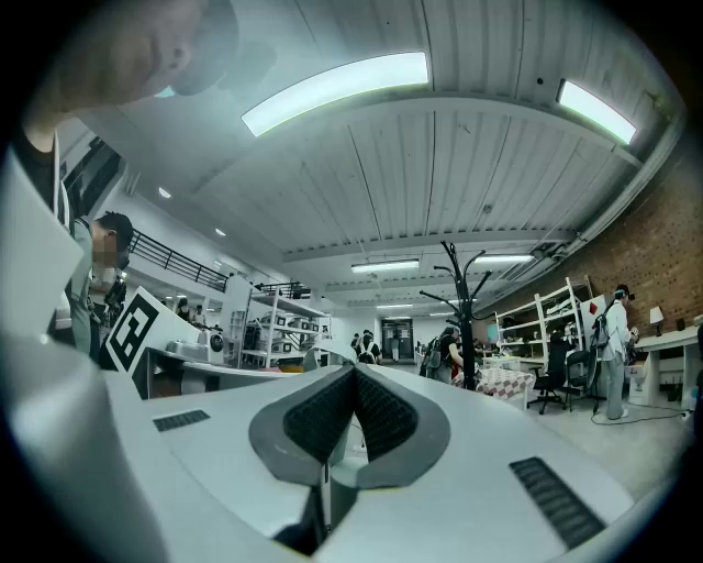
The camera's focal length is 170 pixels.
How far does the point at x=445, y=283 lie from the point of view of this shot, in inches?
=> 153.2 inches
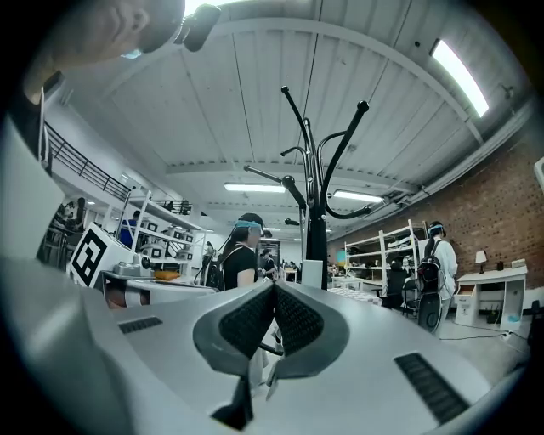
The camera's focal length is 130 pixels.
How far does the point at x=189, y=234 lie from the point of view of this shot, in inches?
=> 107.9 inches
